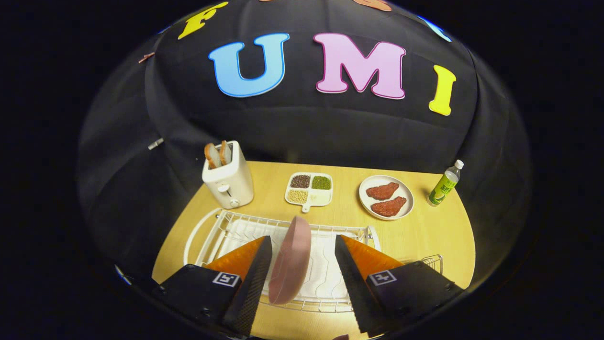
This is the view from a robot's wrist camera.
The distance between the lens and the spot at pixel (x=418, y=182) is 517 millimeters.
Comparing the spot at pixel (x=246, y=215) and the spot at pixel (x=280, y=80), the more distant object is the spot at pixel (x=280, y=80).
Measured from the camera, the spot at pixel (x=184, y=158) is 670 millimeters away.
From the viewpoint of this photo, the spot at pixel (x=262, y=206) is 487 millimeters away.
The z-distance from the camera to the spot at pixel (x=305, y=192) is 509 millimeters.
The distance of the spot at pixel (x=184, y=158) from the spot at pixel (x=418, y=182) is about 1127 millimeters.
